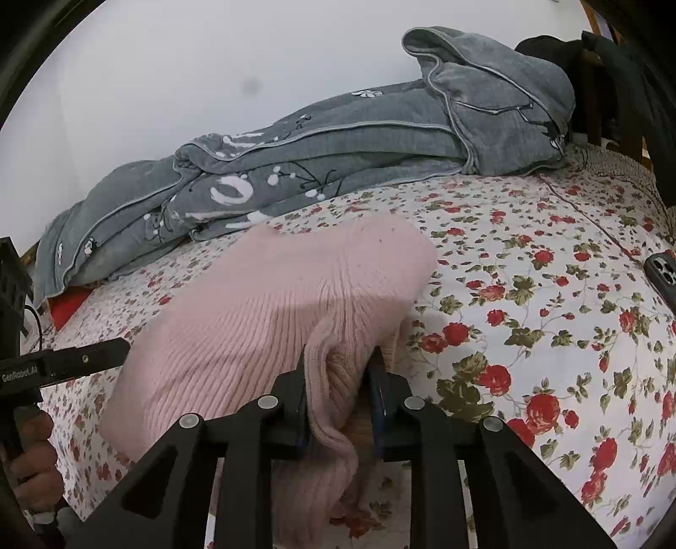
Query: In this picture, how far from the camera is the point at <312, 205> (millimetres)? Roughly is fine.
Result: 457 mm
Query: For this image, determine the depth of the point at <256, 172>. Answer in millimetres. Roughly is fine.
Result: 458 mm
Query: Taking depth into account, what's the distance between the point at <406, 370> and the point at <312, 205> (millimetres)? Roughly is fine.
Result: 389 mm
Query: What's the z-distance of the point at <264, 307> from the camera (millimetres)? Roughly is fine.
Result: 152 mm
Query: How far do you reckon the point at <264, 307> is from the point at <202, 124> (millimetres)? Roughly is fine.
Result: 853 mm
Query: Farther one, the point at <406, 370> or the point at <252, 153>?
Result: The point at <252, 153>
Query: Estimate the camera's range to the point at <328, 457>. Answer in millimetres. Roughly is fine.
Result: 77 mm
